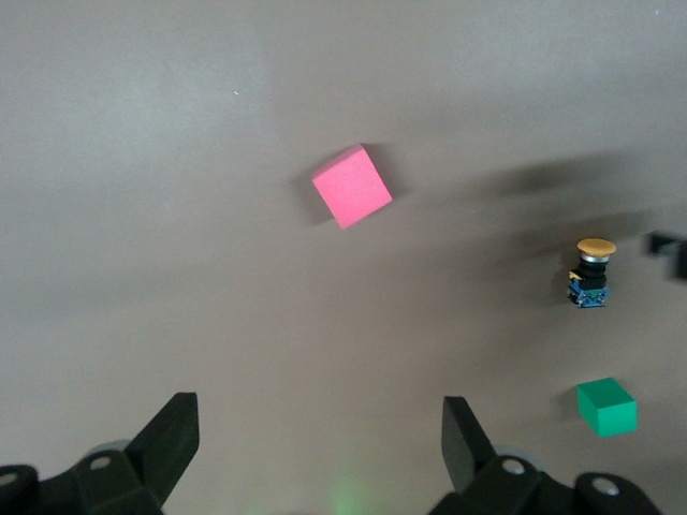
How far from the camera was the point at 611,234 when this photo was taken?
49.6cm

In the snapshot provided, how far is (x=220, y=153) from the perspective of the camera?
45.3 cm

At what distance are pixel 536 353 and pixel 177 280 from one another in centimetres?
47.1

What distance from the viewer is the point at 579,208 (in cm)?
48.3

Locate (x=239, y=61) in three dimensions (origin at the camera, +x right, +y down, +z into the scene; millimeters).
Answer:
(-109, -204, 421)

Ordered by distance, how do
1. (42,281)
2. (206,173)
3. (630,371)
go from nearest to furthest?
1. (206,173)
2. (42,281)
3. (630,371)

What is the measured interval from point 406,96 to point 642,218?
31.8cm

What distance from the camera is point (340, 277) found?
50.7cm

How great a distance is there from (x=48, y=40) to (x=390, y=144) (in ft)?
1.17

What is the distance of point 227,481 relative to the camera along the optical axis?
2.033ft

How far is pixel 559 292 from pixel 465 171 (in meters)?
0.20

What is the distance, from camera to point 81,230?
47.9 cm

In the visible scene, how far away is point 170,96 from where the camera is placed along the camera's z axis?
0.43 m

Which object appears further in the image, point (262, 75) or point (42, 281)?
point (42, 281)

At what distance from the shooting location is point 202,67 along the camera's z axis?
422 mm

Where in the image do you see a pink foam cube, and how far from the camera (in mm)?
[353, 188], 411 mm

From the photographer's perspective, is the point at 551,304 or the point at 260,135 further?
the point at 551,304

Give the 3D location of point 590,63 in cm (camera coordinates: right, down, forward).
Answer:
(25.4, -20.7, 42.9)
